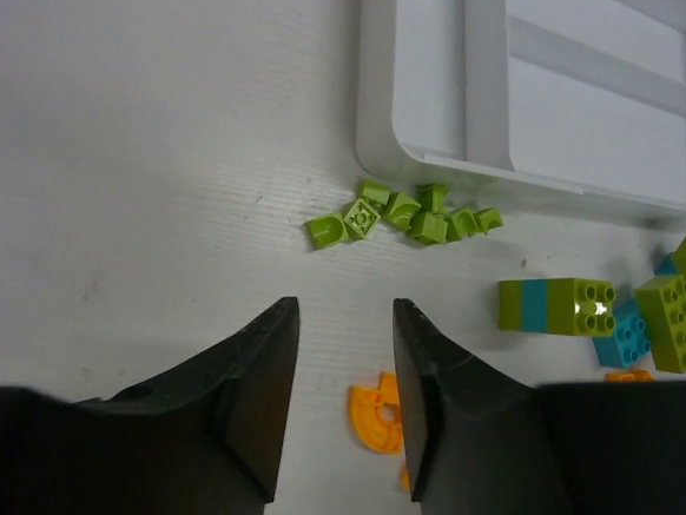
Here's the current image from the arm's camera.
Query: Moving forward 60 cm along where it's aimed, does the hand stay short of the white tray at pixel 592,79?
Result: no
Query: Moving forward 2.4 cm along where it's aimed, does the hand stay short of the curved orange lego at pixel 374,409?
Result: no
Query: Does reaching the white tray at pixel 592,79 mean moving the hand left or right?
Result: right
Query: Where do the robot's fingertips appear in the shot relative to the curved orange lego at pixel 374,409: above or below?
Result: above
